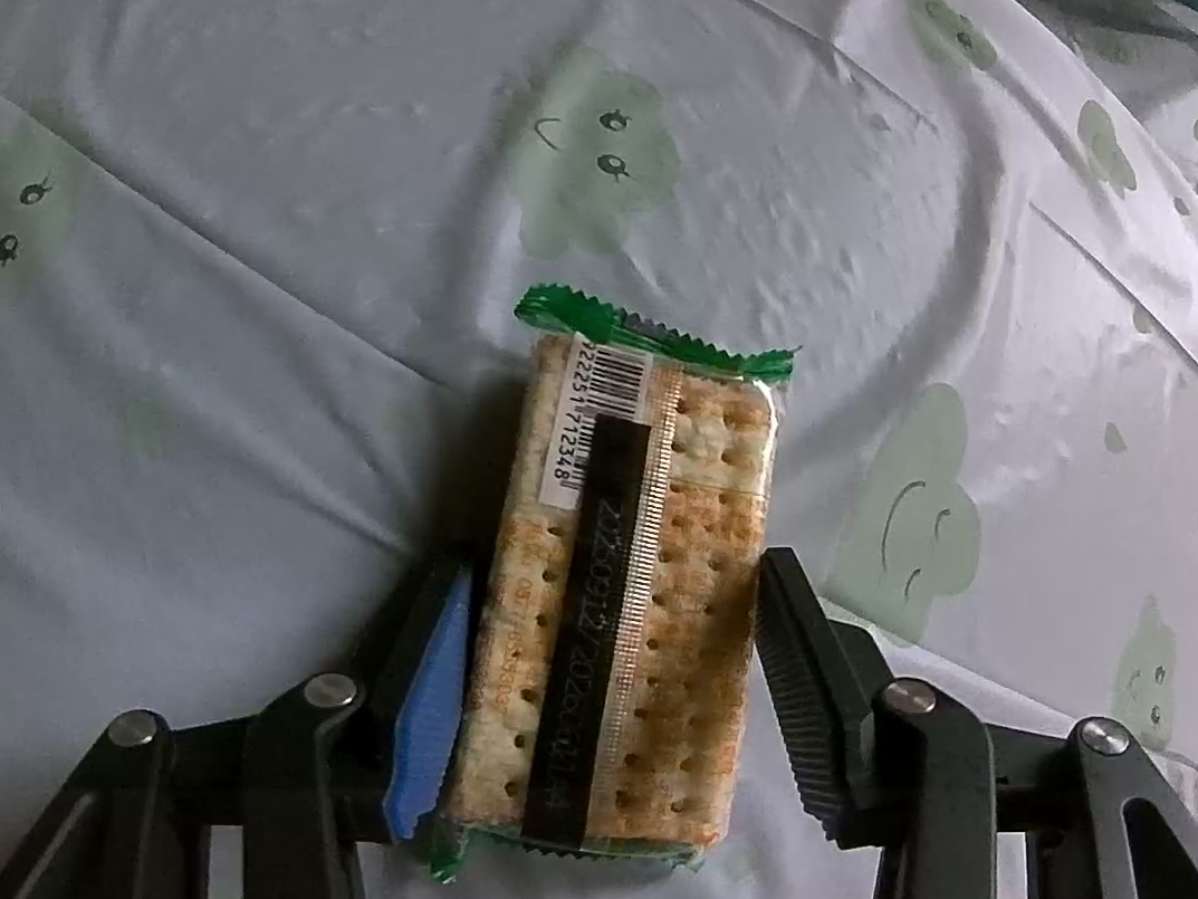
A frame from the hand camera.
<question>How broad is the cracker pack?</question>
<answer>Around 4.2 centimeters, I'd say.</answer>
